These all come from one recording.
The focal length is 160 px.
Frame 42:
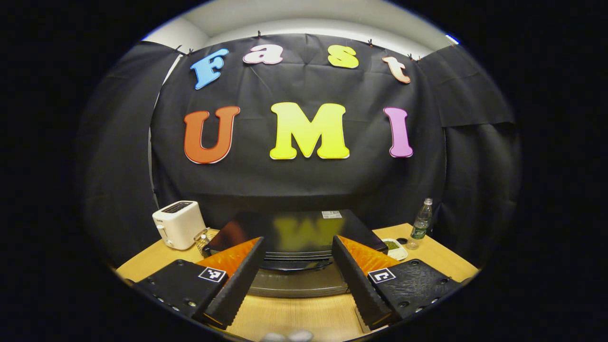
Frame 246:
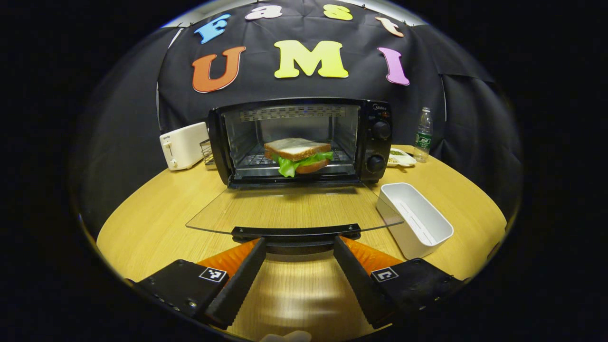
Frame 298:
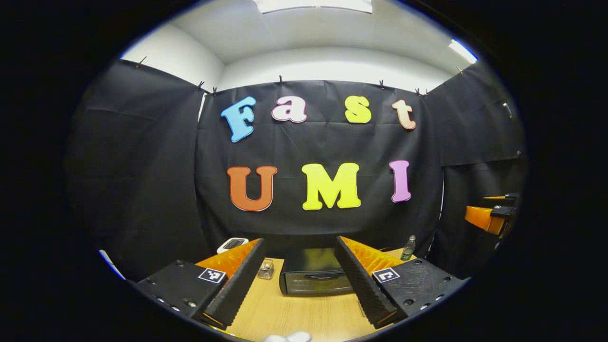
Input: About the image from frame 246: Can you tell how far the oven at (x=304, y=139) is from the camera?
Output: 34.2 centimeters.
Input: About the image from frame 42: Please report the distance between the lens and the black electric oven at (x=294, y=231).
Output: 29.9 centimeters.
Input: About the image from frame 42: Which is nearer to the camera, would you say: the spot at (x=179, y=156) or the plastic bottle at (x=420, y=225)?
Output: The plastic bottle at (x=420, y=225).
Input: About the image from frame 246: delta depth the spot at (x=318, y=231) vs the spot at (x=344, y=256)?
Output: 4.0 centimeters.
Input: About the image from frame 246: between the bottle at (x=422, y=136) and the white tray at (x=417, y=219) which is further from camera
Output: The bottle.
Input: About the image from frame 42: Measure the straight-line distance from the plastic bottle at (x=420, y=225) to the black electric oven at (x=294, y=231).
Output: 41.5 centimeters.
